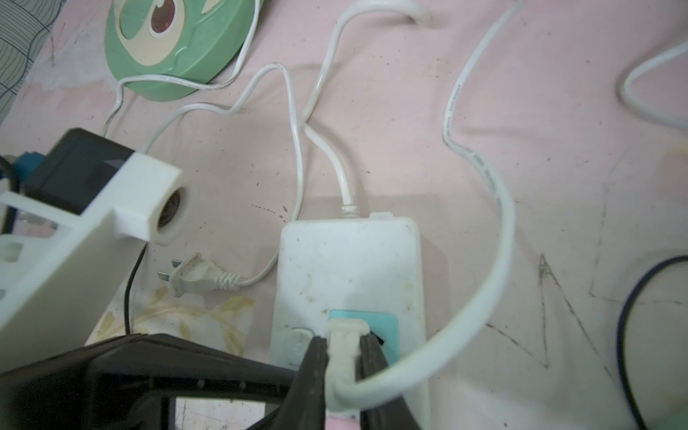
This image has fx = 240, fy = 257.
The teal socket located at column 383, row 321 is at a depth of 11.3 cm.
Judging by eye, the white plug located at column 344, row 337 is 9.1 cm from the camera.
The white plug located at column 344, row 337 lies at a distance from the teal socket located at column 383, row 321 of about 2.9 cm.
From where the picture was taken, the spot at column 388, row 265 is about 11.9 cm away.
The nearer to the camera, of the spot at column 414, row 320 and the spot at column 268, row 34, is the spot at column 414, row 320.
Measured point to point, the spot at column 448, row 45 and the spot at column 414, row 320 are 17.3 cm apart.
